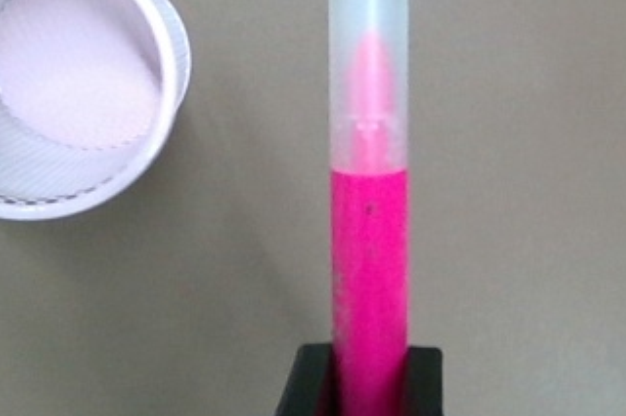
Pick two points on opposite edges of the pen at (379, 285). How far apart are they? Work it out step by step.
True span ≈ 1.5 cm
Edges: (333, 286), (407, 285)
Span in the image = √((407 - 333)² + (286 - 285)²) = 74 px
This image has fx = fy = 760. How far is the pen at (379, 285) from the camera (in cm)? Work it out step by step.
Depth = focal length · true span / span in the image = 760 · 1.5 / 74 = 15.4 cm
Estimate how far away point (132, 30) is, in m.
0.321
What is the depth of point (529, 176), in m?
0.378
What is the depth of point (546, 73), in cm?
37.3
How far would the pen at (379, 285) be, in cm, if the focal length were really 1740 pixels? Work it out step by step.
Depth = focal length · true span / span in the image = 1740 · 1.5 / 74 = 35.3 cm
